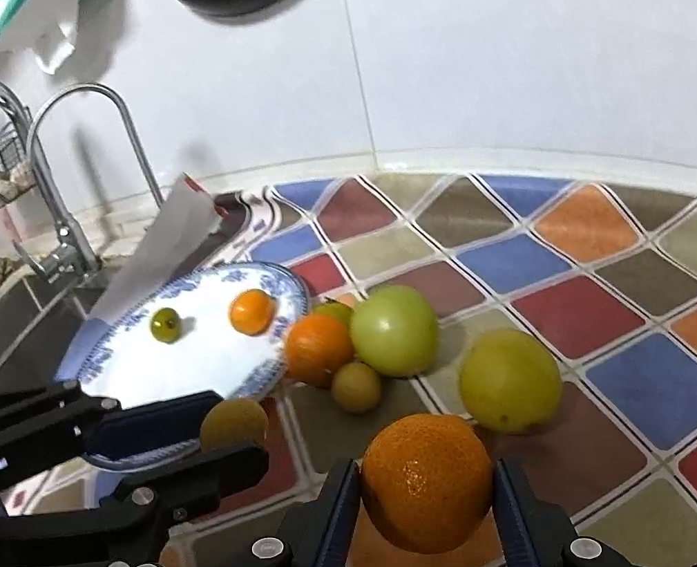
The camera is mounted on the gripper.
camera depth of the surface at (590,243): 30.9 centimetres.
camera depth of the surface at (626,146): 30.1 centimetres.
camera depth of the large dimpled orange at (427,482): 9.7 centimetres.
camera depth of the surface at (230,356): 29.4 centimetres.
camera depth of the surface at (185,478): 11.8 centimetres.
camera depth of the surface at (179,104): 47.6 centimetres.
the surface at (590,243) to the large dimpled orange at (427,482) dist: 28.9 centimetres.
